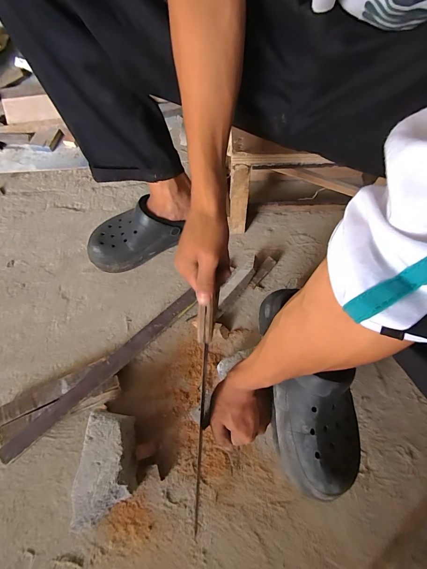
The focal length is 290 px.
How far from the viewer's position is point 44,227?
677mm

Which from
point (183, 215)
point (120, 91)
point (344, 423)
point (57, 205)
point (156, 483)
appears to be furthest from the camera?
point (57, 205)

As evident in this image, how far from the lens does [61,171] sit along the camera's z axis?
749 mm

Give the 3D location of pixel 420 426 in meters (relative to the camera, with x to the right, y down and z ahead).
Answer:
(0.349, 0.240, 0.496)

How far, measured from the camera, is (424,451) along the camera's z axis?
0.479 meters

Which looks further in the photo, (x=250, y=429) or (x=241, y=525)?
(x=241, y=525)

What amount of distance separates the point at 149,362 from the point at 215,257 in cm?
30.7

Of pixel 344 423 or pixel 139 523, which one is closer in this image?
pixel 344 423

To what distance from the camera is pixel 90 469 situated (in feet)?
1.389

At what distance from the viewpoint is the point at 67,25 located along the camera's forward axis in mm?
361

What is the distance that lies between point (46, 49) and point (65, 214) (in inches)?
14.15

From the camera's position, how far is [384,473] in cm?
48.0

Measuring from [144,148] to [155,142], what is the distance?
0.021 metres

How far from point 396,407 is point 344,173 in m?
0.522

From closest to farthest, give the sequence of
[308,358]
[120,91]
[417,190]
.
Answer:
1. [417,190]
2. [308,358]
3. [120,91]

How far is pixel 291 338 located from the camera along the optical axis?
261 millimetres

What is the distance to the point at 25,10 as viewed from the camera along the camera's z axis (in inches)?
14.17

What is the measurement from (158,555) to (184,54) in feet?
2.147

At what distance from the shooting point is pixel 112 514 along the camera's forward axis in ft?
1.500

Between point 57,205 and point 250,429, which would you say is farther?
point 57,205

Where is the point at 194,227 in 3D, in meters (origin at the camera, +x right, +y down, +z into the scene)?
(-0.022, -0.065, 0.337)

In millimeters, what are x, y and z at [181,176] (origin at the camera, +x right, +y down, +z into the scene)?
(-60, -202, 553)

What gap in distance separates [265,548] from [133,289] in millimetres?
483
